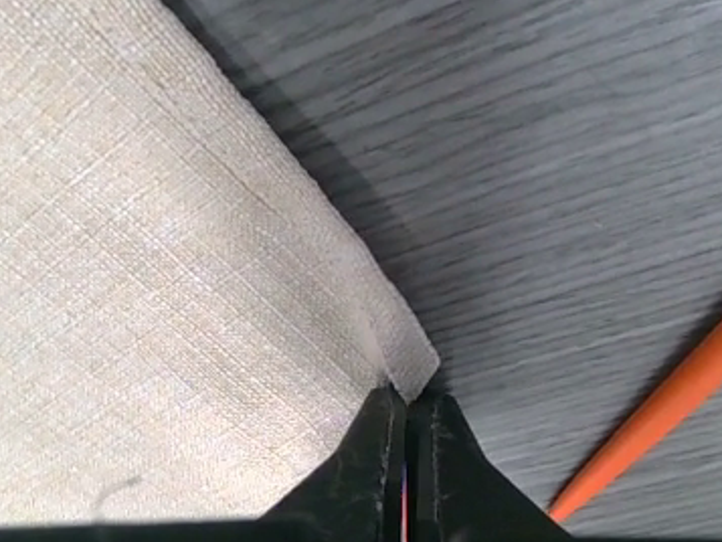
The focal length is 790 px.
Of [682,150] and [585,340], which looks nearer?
[682,150]

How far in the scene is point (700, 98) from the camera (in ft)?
0.362

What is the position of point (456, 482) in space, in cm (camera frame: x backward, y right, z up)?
(-9.4, 1.1, -2.5)

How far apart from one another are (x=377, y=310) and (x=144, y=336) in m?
0.043

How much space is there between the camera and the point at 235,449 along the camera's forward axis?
162 mm

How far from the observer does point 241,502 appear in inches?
6.77

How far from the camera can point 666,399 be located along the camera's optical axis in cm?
13.7

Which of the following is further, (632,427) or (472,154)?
(632,427)

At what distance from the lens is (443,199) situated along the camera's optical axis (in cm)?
12.4

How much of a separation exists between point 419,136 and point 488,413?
5.9 centimetres

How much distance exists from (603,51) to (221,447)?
0.105m

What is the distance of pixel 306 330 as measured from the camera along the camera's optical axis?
5.60 inches

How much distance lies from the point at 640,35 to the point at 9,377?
0.128 m

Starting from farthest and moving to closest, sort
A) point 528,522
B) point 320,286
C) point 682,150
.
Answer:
point 320,286
point 682,150
point 528,522

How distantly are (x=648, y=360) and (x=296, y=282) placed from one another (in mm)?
64

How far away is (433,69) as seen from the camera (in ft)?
0.370

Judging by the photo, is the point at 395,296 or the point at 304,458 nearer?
the point at 395,296

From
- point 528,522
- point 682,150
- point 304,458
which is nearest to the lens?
point 528,522

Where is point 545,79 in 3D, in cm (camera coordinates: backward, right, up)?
(-11.2, 2.6, 2.7)

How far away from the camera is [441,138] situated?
0.119 m

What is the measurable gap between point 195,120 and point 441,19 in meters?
0.039

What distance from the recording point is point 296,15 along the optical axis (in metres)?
0.111

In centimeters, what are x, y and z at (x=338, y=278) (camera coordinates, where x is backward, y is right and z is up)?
(-13.4, -0.4, -0.1)
